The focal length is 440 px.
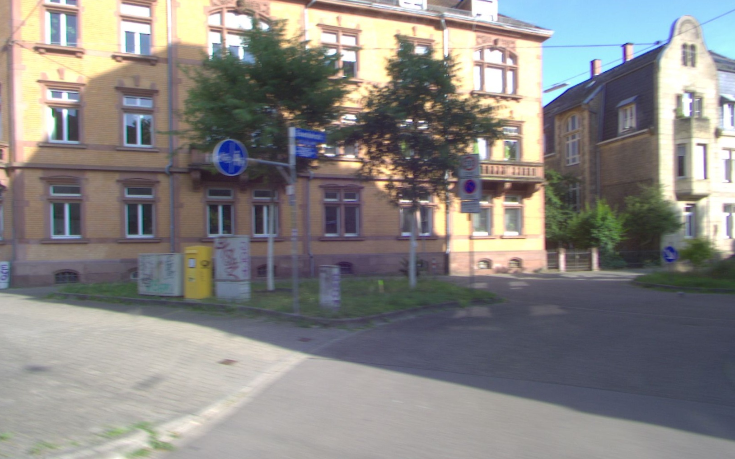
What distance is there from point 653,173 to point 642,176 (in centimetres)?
81

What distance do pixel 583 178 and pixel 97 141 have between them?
3100 cm

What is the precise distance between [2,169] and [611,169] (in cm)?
3491

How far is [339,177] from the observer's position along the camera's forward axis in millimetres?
21333

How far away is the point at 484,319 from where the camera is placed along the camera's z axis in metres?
9.16

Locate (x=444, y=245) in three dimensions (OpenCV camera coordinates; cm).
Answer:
(399, 81, 2320)

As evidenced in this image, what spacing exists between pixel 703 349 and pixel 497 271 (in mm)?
17095

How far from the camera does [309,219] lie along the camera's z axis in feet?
68.3

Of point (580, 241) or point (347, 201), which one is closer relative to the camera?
point (347, 201)

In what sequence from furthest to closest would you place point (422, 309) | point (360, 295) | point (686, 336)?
1. point (360, 295)
2. point (422, 309)
3. point (686, 336)

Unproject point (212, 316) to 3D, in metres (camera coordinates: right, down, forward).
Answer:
(-3.06, 1.65, 8.62)

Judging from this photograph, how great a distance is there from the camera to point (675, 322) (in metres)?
9.21

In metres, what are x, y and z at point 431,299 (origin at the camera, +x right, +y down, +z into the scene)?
(1.49, 1.59, 10.39)

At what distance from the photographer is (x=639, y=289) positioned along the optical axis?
629 inches

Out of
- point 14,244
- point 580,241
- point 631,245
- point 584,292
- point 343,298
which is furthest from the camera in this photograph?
point 631,245

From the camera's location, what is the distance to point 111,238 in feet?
59.4

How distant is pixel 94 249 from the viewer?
17.9 m

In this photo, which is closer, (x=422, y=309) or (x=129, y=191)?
(x=422, y=309)

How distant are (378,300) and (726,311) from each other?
8421mm

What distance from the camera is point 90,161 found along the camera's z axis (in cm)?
1798

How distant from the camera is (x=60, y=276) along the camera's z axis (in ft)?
57.6

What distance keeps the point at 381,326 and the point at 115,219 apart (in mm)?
14786

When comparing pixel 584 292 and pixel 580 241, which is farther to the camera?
pixel 580 241
